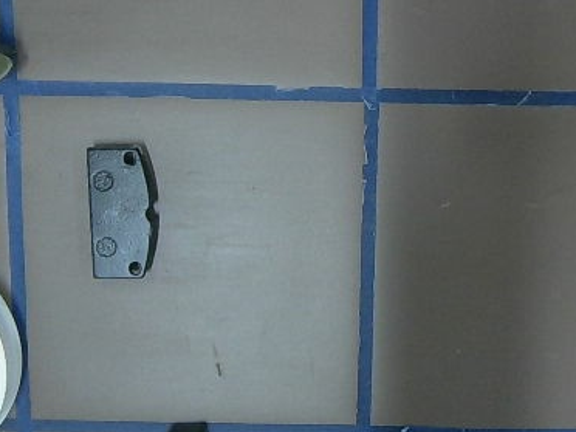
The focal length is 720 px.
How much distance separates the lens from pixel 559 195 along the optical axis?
1.548 ft

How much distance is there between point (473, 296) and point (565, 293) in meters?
0.065

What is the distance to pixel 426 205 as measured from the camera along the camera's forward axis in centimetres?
48.2

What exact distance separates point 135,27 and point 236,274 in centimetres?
17.9

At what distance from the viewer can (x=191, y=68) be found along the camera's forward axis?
480mm

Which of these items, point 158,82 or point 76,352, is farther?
point 76,352

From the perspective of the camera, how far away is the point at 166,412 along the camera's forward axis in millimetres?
531

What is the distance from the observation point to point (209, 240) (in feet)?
1.649

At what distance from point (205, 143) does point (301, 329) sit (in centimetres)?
14.5

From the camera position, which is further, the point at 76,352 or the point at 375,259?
the point at 76,352

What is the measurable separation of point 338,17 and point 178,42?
10.6 centimetres

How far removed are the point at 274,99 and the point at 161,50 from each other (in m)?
0.081

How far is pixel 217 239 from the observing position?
0.502 metres

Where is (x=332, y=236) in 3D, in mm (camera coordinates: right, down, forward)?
(30, 14, 493)

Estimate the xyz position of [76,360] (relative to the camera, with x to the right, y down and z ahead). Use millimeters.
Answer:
(-147, 100, 529)

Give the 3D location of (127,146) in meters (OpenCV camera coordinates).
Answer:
(-0.106, -0.047, 0.492)

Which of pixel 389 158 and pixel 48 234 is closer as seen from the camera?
pixel 389 158

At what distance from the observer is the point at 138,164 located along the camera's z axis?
0.487m

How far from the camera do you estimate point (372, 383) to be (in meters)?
0.511

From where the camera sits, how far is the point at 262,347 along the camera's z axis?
514mm

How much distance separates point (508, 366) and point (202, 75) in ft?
0.957
